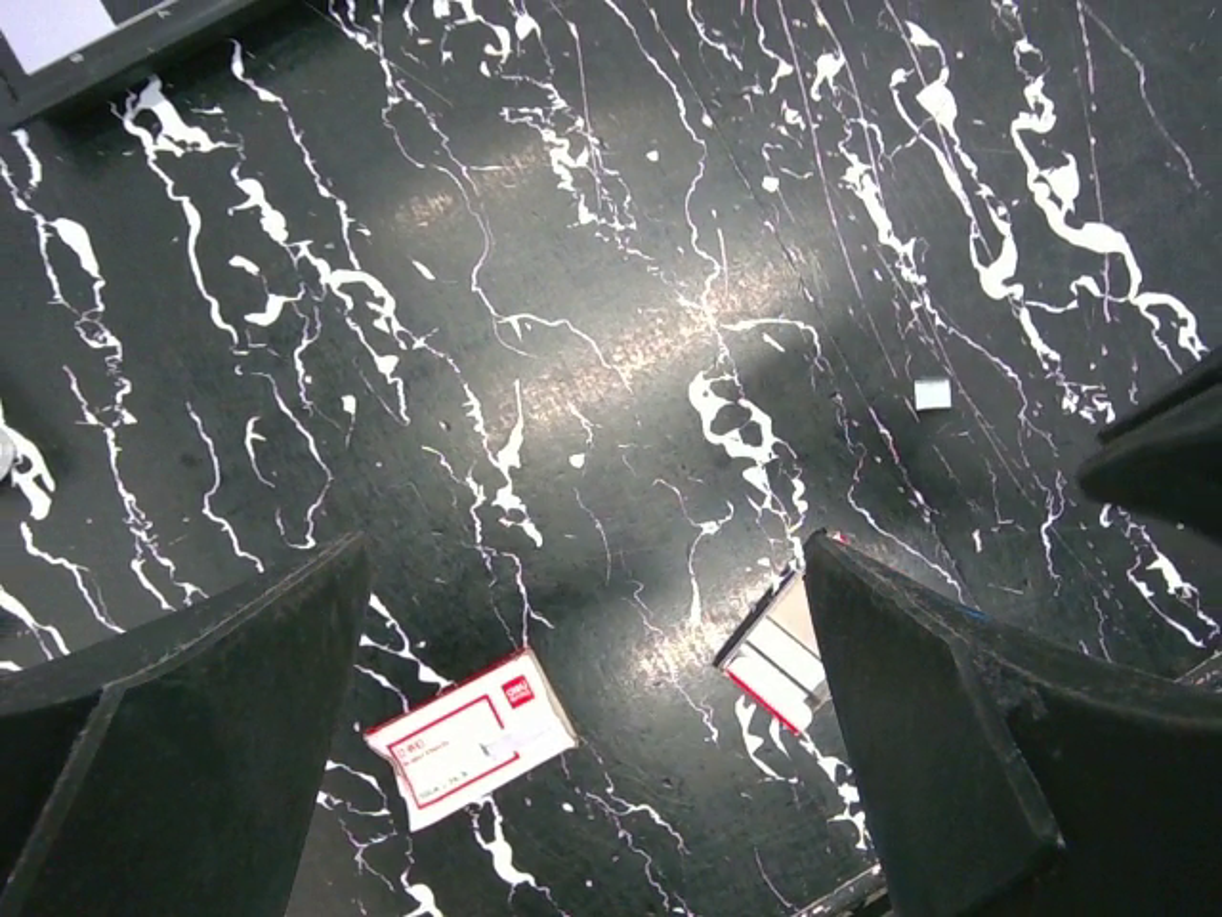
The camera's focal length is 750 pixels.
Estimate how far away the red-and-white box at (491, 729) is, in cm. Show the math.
Real size: about 6.4 cm
Edge pixels: (398, 778), (554, 697)
Apparent size = sqrt((554 - 398)^2 + (778 - 697)^2) = 176 px
Distance = focal length * real size / apparent size = 750 * 6.4 / 176 = 27.3 cm
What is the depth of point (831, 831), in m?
0.290
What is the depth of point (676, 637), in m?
0.291
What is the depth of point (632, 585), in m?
0.291
